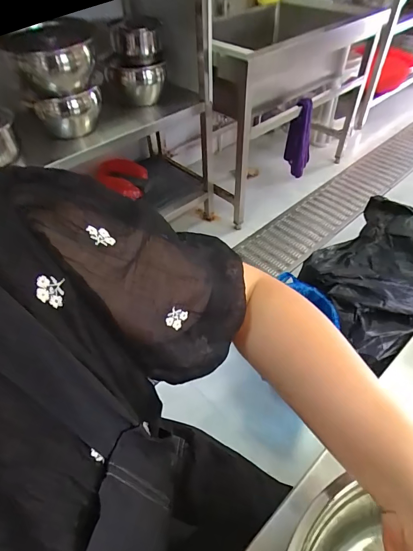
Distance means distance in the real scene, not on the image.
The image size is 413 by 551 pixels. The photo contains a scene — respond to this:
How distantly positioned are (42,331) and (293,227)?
5.663 feet

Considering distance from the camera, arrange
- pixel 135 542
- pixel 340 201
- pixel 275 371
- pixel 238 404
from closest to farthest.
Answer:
pixel 135 542 → pixel 275 371 → pixel 238 404 → pixel 340 201

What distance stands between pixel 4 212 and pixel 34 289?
1.68 inches

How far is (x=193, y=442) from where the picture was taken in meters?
0.546

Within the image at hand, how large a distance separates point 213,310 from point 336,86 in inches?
79.14

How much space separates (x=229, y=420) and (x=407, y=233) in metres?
0.913

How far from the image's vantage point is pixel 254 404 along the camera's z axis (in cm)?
124.1

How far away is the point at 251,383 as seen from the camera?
1244mm

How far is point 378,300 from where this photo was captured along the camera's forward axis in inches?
44.60

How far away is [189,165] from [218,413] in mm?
1340

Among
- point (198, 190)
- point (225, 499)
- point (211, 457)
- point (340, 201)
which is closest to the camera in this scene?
point (225, 499)

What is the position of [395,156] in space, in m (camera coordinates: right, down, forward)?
(1.219, -0.764, 2.230)

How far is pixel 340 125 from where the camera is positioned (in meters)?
2.263

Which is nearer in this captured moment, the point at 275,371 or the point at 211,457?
the point at 275,371

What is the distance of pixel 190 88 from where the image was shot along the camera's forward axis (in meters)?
1.355

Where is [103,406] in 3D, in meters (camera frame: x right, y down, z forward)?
(-0.062, 0.079, 0.209)

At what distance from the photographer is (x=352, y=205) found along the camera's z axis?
1.910 m

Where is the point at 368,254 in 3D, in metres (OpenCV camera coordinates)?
(0.578, -0.076, 1.238)

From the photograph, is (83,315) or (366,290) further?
(366,290)

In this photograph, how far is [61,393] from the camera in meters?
0.193

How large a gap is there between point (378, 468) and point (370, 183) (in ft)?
6.959

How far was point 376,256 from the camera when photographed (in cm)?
123.4

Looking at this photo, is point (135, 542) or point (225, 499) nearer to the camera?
point (135, 542)
